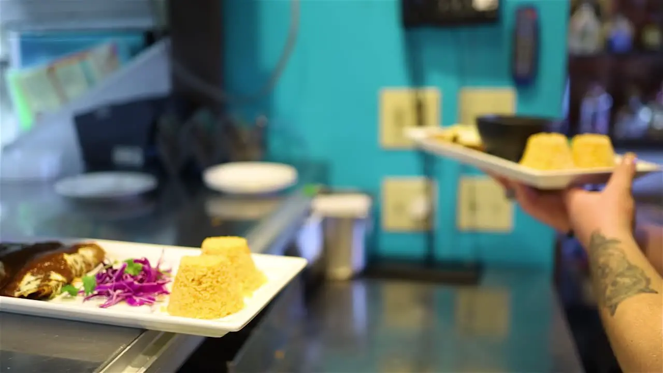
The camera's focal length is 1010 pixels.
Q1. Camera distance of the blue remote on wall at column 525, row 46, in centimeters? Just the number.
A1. 206.3

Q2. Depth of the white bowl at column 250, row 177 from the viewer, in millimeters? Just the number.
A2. 2050

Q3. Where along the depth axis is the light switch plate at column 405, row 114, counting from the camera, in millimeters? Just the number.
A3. 2161

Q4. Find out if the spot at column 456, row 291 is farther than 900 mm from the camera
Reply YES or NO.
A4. YES

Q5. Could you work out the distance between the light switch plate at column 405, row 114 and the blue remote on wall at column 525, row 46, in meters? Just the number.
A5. 0.292

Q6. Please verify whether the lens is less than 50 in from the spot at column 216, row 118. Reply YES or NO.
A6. NO

